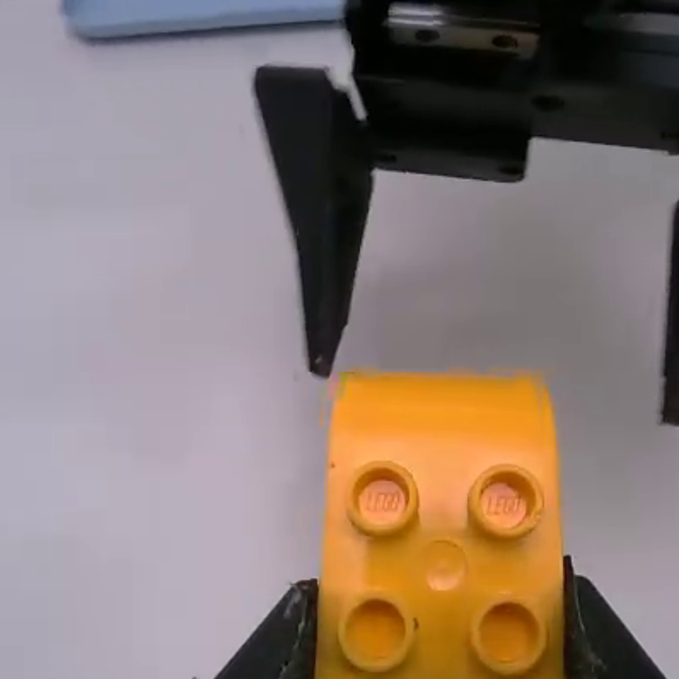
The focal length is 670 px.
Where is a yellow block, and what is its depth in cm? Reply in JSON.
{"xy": [437, 666], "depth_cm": 8.2}
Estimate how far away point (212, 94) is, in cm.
40.2
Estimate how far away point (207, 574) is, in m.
0.244
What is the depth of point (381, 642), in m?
0.083
